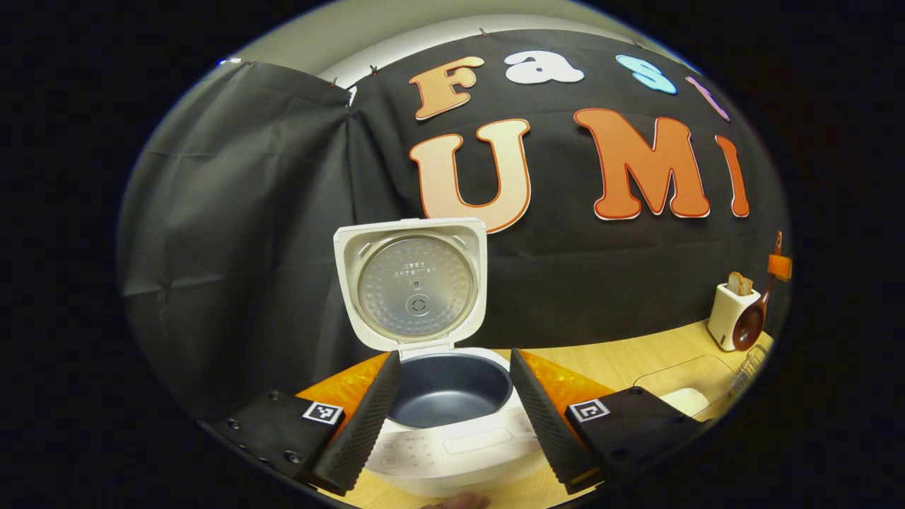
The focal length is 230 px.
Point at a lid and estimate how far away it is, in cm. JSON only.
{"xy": [410, 260], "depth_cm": 33.8}
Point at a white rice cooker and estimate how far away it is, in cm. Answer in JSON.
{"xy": [416, 320], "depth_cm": 36.1}
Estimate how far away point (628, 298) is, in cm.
39.5
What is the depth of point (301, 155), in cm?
55.8
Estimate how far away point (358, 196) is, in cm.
70.8
